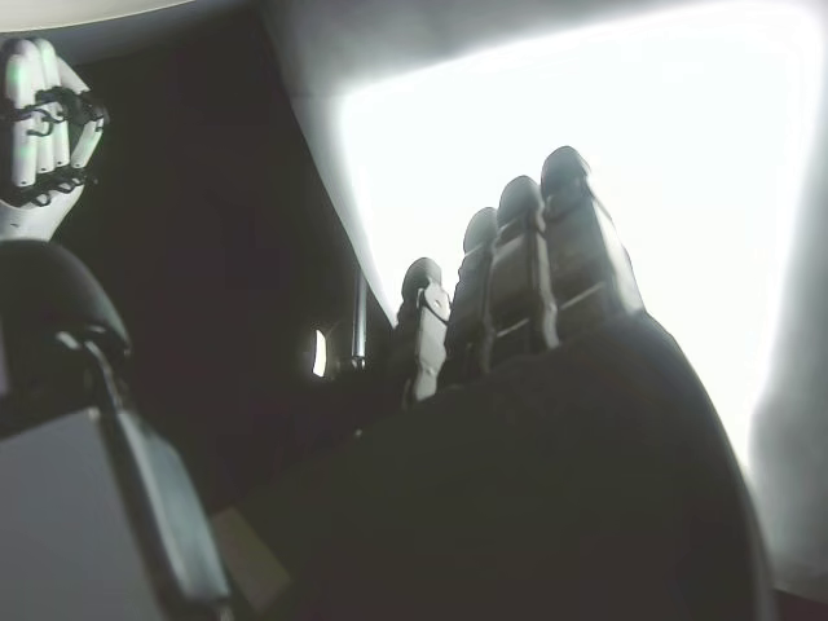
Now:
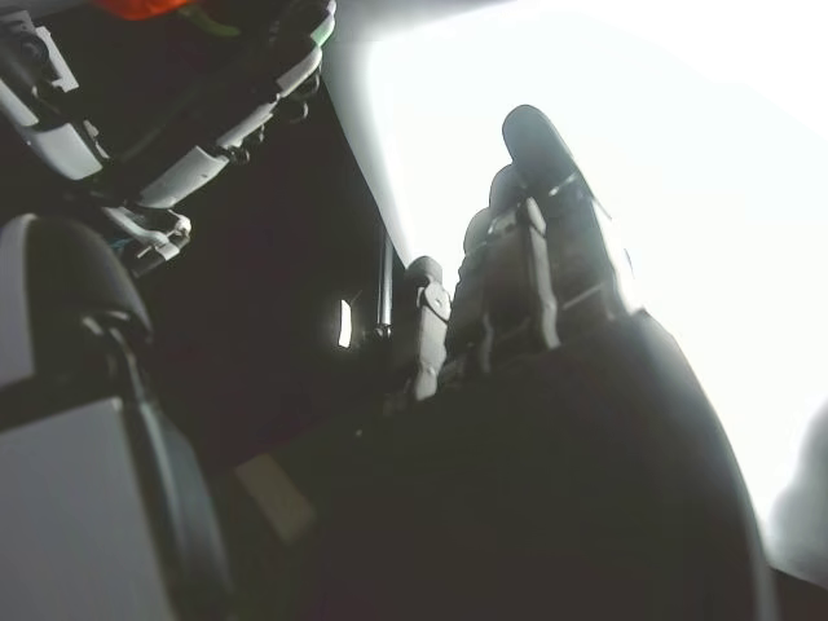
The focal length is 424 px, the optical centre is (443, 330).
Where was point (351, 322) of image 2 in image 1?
[326, 353]
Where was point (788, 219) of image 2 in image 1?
[706, 229]
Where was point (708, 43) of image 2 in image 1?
[624, 85]
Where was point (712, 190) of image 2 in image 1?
[641, 209]
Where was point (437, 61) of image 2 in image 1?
[403, 110]
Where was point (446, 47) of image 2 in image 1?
[410, 98]
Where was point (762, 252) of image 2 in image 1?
[689, 261]
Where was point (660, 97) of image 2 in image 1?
[590, 132]
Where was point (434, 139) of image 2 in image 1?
[402, 178]
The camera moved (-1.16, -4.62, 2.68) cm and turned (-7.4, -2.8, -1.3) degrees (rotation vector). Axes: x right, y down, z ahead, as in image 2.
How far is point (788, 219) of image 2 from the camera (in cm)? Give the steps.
Same point in image 1: (706, 229)
Lens distortion: small
Without the rotation = (706, 229) rotated by (7.4, 2.8, 1.3) degrees = (750, 171)
Shift in y = 171 - 219 = -48 px
Pixels from centre = 171 - 330 = -159 px
Depth = (focal length * move down - pixels from centre * move ahead) / shift = (424 * (-4.62) - (-159) * 2.68) / (-48) = (-1958.88 - (-426.12)) / (-48) = -1532.76 / (-48) = 31.9 cm
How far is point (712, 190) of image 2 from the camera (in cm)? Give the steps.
Same point in image 1: (641, 209)
Lens distortion: small
Without the rotation = (641, 209) rotated by (7.4, 2.8, 1.3) degrees = (681, 148)
Shift in y = 148 - 190 = -42 px
Pixels from centre = 148 - 330 = -182 px
Depth = (focal length * move down - pixels from centre * move ahead) / shift = (424 * (-4.62) - (-182) * 2.68) / (-42) = (-1958.88 - (-487.76)) / (-42) = -1471.12 / (-42) = 35.0 cm
